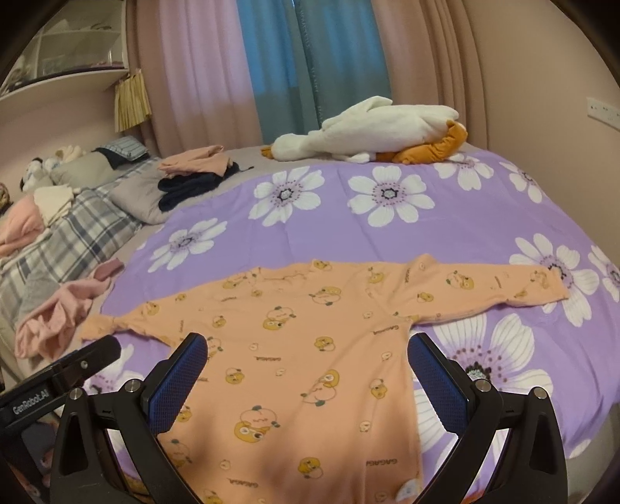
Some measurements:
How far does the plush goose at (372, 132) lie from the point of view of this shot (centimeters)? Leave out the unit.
63.6
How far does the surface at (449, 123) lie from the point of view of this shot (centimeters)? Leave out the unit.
51.6
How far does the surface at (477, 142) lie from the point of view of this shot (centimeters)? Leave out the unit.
113.7
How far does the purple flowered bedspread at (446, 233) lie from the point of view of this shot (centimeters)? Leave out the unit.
44.1
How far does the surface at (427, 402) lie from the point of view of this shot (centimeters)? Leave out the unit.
20.0
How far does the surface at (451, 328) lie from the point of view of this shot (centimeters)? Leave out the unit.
26.7
